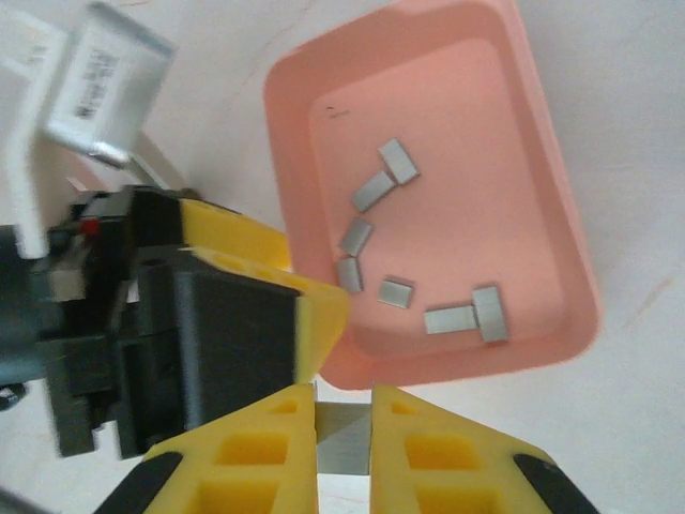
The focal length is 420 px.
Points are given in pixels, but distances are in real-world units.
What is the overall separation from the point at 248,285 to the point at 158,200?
0.095 metres

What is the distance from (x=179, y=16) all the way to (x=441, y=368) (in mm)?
312

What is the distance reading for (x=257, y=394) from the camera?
129 mm

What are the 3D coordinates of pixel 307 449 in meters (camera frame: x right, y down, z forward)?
(-0.005, 0.030, 0.065)

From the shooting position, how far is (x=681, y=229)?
0.191 meters

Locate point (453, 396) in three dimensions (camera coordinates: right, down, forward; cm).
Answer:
(6.0, 7.5, 22.4)

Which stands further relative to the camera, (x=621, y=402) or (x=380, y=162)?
(x=380, y=162)

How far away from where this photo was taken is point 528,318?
21.0 cm

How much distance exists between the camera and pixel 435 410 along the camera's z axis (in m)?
0.078

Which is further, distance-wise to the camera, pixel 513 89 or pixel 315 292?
pixel 513 89

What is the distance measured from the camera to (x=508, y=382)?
0.701 ft

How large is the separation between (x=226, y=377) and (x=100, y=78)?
0.095 meters

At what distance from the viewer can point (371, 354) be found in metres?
0.239

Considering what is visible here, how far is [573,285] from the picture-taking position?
195 mm

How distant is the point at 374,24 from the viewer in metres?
0.214

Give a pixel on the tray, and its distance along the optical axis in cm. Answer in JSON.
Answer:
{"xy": [482, 129], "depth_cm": 22.5}

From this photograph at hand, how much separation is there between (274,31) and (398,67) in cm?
9.7

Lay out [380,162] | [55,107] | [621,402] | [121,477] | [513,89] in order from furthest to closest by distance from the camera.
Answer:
1. [121,477]
2. [380,162]
3. [513,89]
4. [621,402]
5. [55,107]
